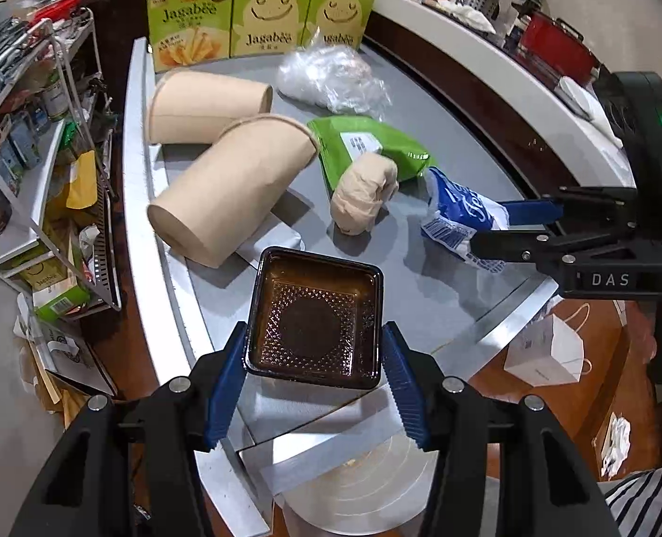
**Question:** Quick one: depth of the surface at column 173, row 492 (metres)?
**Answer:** Seen from the camera, the surface at column 173, row 492 lies at a depth of 0.039 m.

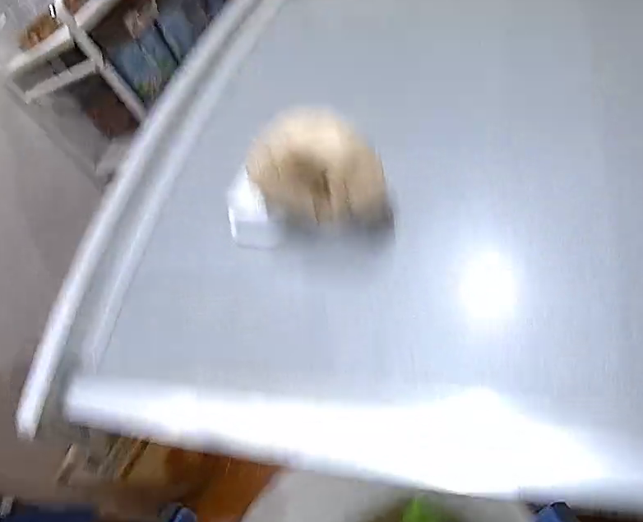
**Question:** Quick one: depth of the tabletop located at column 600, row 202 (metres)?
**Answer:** Seen from the camera, the tabletop located at column 600, row 202 lies at a depth of 0.199 m.

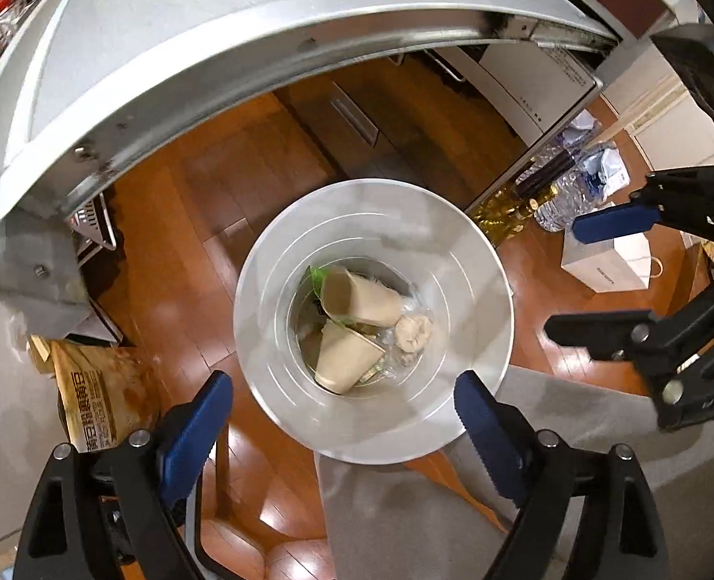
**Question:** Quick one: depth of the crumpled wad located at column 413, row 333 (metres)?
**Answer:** Seen from the camera, the crumpled wad located at column 413, row 333 lies at a depth of 0.449 m.

